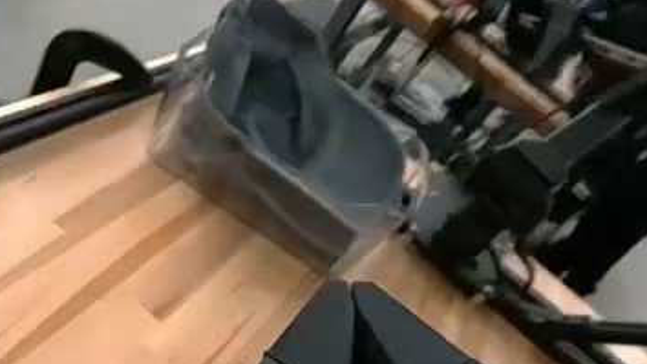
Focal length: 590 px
Prompt: depth of point [156, 44]
In cm, please.
Response: Roughly 256.3 centimetres from the viewpoint.

Prompt: please estimate depth for point [190, 96]
In cm, please.
Response: Roughly 53.2 centimetres from the viewpoint.

Prompt: I want to know how far point [156, 44] is from point [117, 278]. In cm, please.
Response: 230.0 centimetres

Prompt: closest to cam between point [556, 333] and point [11, 42]?
Response: Point [556, 333], by the look of it.

Prompt: Between point [117, 278] and point [291, 209], how much farther out is the latter? In cm, please.
Response: Roughly 11.0 centimetres farther from the camera.

Prompt: How far from the camera would you say point [589, 59] is? In cm, please.
Response: Roughly 48.4 centimetres.

